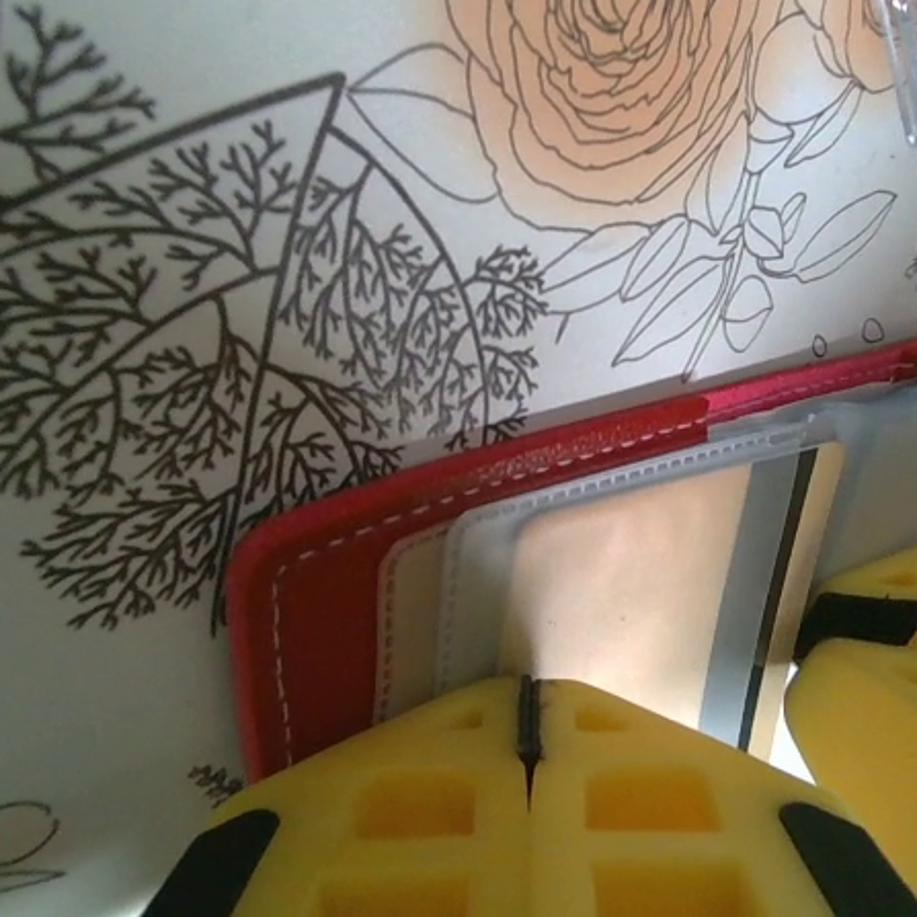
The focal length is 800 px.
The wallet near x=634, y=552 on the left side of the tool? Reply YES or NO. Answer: NO.
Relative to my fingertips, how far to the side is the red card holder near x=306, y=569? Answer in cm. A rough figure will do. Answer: 2 centimeters to the left.
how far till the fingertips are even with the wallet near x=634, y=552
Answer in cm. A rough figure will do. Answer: 1 centimeter.
